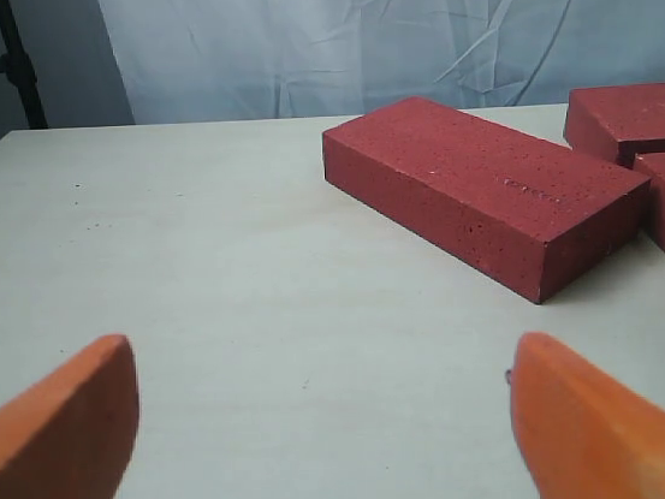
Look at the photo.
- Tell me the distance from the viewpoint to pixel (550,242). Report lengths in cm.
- 37.9 centimetres
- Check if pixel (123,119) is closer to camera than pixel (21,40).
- no
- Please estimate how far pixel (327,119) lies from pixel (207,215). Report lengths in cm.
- 24.3 centimetres
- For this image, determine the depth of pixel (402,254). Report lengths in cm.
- 46.9 centimetres
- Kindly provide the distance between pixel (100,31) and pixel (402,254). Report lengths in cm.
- 59.2 centimetres
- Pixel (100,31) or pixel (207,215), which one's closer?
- pixel (207,215)
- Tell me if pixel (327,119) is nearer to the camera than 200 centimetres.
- yes
